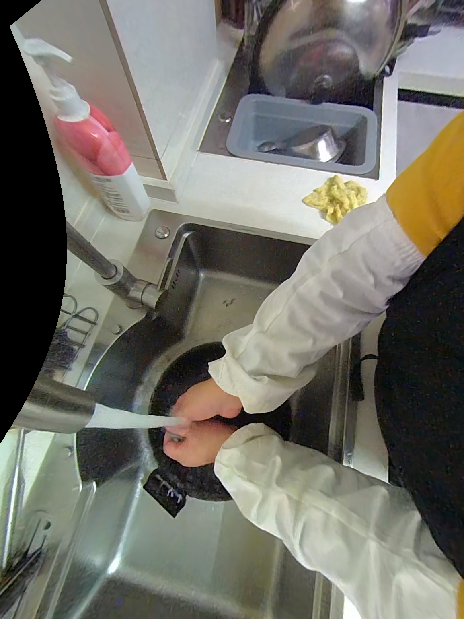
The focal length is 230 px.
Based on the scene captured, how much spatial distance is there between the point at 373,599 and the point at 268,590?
0.459 meters

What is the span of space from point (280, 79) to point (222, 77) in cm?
17.9

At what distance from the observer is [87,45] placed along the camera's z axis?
1.053 feet

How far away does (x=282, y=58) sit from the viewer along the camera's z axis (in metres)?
0.577

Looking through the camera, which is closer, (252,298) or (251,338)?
(251,338)

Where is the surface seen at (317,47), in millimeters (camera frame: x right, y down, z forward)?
(208, -636, 555)

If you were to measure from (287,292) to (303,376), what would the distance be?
114mm

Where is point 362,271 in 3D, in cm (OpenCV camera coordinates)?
(12.2, -3.5, 21.3)

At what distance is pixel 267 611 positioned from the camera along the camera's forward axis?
44.9 centimetres

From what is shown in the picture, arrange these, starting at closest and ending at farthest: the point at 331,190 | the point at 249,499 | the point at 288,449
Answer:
1. the point at 249,499
2. the point at 288,449
3. the point at 331,190

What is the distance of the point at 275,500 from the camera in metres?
0.256

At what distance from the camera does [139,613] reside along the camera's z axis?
1.341 ft

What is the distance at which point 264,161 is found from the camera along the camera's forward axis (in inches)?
22.24

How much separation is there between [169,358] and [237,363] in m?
0.391

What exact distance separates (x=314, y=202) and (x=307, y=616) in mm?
849

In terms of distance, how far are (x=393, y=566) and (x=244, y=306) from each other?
53.1 cm

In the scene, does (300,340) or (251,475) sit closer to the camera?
(300,340)

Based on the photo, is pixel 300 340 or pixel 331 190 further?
pixel 331 190

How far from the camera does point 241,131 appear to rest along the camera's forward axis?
2.289ft

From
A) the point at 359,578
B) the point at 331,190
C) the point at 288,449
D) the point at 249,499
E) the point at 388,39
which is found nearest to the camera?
the point at 359,578

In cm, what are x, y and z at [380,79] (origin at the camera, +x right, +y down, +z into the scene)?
(43.7, -67.6, 67.2)

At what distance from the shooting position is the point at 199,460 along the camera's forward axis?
1.116 feet

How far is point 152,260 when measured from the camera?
1.832 ft
